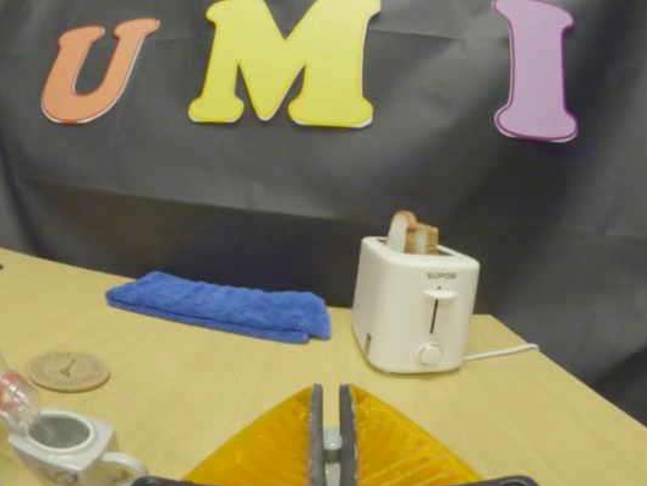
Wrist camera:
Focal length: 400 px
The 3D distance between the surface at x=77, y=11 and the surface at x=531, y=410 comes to 127.1cm.
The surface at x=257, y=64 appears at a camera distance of 69.2cm.
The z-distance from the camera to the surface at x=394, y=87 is 64.9cm.
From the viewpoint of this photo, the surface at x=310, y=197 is 70.7cm away.
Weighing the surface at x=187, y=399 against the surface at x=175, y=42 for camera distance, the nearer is the surface at x=187, y=399.
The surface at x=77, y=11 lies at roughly 71.6cm from the camera.
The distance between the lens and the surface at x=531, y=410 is 36.9cm.
